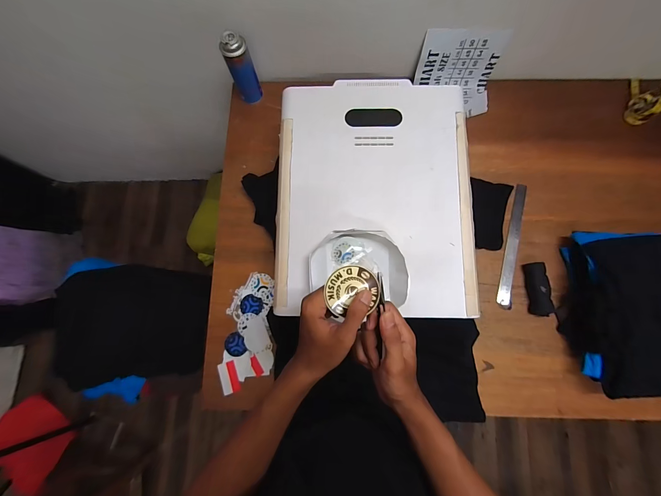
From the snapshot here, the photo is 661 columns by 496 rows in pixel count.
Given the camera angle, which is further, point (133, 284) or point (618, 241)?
point (133, 284)

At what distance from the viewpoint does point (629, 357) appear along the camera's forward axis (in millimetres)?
574

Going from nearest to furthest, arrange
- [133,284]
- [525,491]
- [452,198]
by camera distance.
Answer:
[452,198] < [133,284] < [525,491]

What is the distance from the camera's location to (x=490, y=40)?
71.1 cm

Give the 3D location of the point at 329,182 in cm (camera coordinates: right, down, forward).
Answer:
(-0.3, -14.0, 60.0)

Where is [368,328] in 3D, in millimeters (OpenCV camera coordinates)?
(47, 99, 349)

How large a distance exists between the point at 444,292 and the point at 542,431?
1380 mm

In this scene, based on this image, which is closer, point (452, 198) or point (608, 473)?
point (452, 198)

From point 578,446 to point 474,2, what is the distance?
1878mm

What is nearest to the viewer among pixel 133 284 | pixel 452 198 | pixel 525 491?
pixel 452 198

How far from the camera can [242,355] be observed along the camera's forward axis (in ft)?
2.248

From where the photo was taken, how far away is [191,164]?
5.898 ft

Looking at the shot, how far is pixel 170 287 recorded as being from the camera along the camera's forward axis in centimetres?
88.6

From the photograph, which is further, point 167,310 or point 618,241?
point 167,310

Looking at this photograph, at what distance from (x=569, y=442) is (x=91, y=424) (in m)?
2.304

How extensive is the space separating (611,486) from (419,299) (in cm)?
170.9

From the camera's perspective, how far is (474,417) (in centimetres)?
62.6

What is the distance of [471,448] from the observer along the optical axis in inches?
53.80

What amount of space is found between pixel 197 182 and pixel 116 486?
1.515m

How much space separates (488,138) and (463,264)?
438 millimetres

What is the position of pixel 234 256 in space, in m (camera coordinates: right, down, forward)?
(-0.250, 0.022, 0.735)

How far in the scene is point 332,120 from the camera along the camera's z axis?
61.8cm

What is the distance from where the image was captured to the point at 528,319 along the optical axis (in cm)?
68.6
